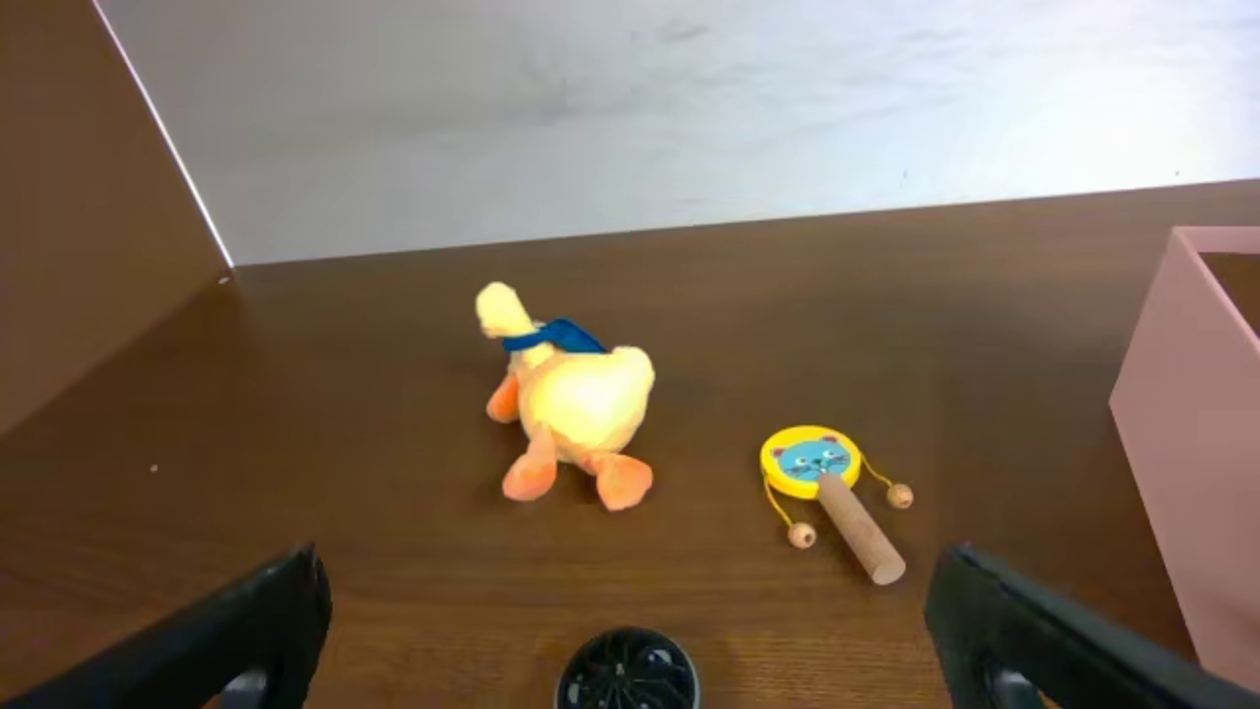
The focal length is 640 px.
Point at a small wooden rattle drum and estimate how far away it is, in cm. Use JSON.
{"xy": [812, 455], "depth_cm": 32.9}
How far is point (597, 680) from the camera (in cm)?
23.3
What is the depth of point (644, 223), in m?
0.628
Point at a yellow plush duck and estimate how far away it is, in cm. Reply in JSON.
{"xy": [575, 392], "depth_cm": 33.5}
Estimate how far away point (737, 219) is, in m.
0.615
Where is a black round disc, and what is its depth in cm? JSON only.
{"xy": [627, 672], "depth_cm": 23.4}
